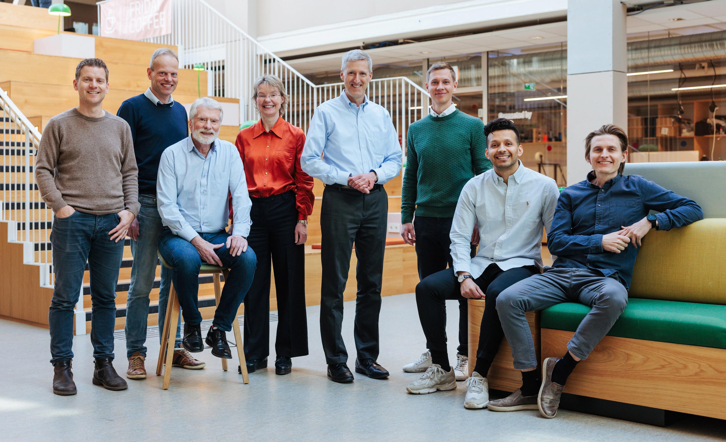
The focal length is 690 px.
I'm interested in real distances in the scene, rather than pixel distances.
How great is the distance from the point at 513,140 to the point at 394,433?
1.39 m

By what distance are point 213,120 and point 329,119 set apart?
0.55m

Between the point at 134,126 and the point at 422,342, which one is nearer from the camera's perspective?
the point at 134,126

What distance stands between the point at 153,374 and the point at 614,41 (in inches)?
214

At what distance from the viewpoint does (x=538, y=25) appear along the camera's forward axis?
913 centimetres

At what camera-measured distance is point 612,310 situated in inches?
105

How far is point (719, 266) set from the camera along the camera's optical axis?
2900 mm

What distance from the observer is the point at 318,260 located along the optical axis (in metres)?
5.80

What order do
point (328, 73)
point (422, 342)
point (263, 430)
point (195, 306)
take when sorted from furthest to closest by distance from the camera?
point (328, 73) > point (422, 342) > point (195, 306) > point (263, 430)

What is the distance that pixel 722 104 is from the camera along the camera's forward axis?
363 inches

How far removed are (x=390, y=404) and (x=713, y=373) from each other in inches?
49.6

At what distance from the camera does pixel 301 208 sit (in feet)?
11.4

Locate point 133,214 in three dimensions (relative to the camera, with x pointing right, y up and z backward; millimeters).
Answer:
(-1064, 32, -3223)

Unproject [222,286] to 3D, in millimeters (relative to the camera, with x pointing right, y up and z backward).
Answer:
(-1095, -510, -5406)

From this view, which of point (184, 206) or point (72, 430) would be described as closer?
point (72, 430)

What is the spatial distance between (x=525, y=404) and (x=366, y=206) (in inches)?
45.6

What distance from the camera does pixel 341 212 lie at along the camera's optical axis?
10.9ft

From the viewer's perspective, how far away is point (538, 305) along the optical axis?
2.85 meters

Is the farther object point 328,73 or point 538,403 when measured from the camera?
point 328,73

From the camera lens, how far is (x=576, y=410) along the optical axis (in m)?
2.87

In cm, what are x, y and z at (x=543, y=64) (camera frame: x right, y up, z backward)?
(278, 241, -1066)

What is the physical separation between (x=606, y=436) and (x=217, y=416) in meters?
1.50

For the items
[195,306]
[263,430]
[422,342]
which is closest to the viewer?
[263,430]
